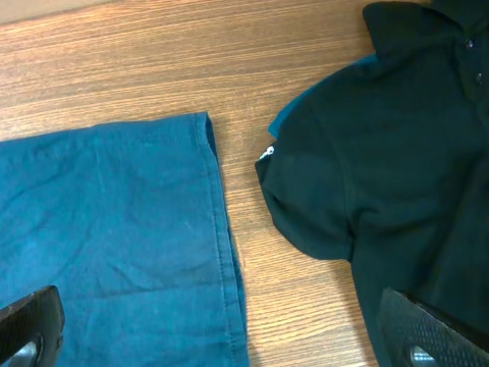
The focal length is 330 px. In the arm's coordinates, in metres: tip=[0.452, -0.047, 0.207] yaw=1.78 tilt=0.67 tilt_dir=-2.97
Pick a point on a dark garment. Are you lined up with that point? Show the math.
Dark garment: pixel (80, 210)
Where the gripper would land, going straight down: (221, 275)
Error right in the picture ≈ -0.135 m
Error up in the picture ≈ 0.058 m
Picture right, in the arm's axes = (cos(yaw), sin(yaw)) = (cos(1.78), sin(1.78)) = (-0.208, 0.978)
Picture up, in the arm's axes = (-sin(yaw), cos(yaw)) = (-0.978, -0.208)
Move = error right × picture right + error up × picture up = -0.135 × (-0.208, 0.978) + 0.058 × (-0.978, -0.208) = (-0.029, -0.144) m
Goal = tip + move = (0.452, -0.047) + (-0.029, -0.144) = (0.423, -0.191) m
Length of the move = √((-0.029)² + (-0.144)²) = 0.147 m
Lined up (within 0.02 m)? 0.147 ≥ 0.02, so no
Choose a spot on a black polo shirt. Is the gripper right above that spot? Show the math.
Black polo shirt: pixel (406, 168)
Where the gripper would land, going straight down: (221, 275)
Error right in the picture ≈ 0.171 m
Error up in the picture ≈ 0.097 m
Picture right, in the arm's axes = (cos(yaw), sin(yaw)) = (cos(1.78), sin(1.78)) = (-0.208, 0.978)
Picture up, in the arm's axes = (-sin(yaw), cos(yaw)) = (-0.978, -0.208)
Move = error right × picture right + error up × picture up = 0.171 × (-0.208, 0.978) + 0.097 × (-0.978, -0.208) = (-0.130, 0.147) m
Goal = tip + move = (0.452, -0.047) + (-0.130, 0.147) = (0.322, 0.100) m
Length of the move = √((-0.130)² + 0.147²) = 0.196 m
Lined up (within 0.02 m)? 0.196 ≥ 0.02, so no
